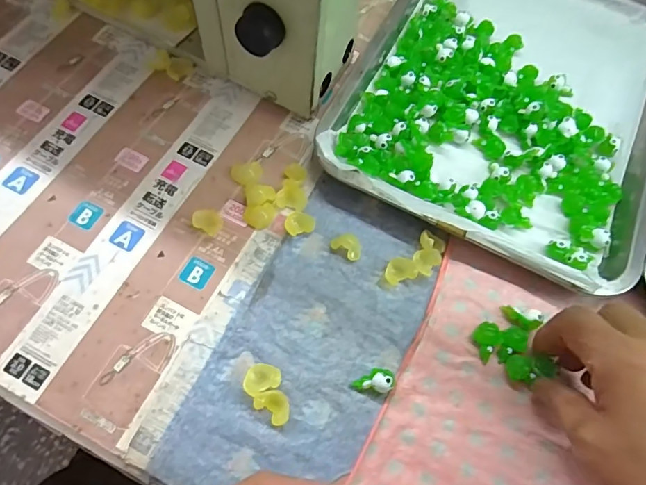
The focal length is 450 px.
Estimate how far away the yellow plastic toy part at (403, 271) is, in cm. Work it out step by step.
Edges: (384, 271), (418, 271)
Physical span ≈ 2.5 cm
Span in pixels = 418 - 384 = 34 px
Distance from the camera = focal length × physical span / span in pixels = 450 × 2.5 / 34 = 33.1 cm
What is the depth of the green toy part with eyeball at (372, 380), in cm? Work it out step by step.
Edges: (352, 381), (394, 386)
Physical span ≈ 2.7 cm
Span in pixels = √((394 - 352)² + (386 - 381)²) = 42 px
Distance from the camera = focal length × physical span / span in pixels = 450 × 2.7 / 42 = 28.9 cm
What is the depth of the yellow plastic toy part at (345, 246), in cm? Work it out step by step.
Edges: (329, 247), (361, 247)
Physical span ≈ 2.4 cm
Span in pixels = 361 - 329 = 32 px
Distance from the camera = focal length × physical span / span in pixels = 450 × 2.4 / 32 = 33.8 cm
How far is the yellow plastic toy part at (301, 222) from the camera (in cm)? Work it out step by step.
Edges: (283, 224), (315, 224)
Physical span ≈ 2.4 cm
Span in pixels = 315 - 283 = 32 px
Distance from the camera = focal length × physical span / span in pixels = 450 × 2.4 / 32 = 33.8 cm
